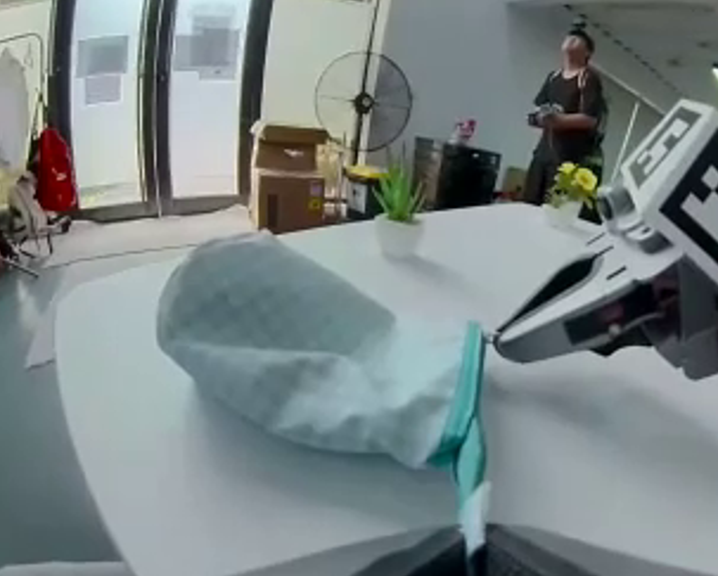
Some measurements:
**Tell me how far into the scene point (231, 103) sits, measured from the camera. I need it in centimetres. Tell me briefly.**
I'd say 293.8 centimeters.

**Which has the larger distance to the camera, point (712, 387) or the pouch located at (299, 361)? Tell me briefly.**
That would be point (712, 387).

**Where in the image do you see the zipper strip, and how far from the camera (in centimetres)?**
(468, 439), 14.9 centimeters

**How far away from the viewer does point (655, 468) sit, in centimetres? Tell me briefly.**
I'd say 15.3 centimeters.

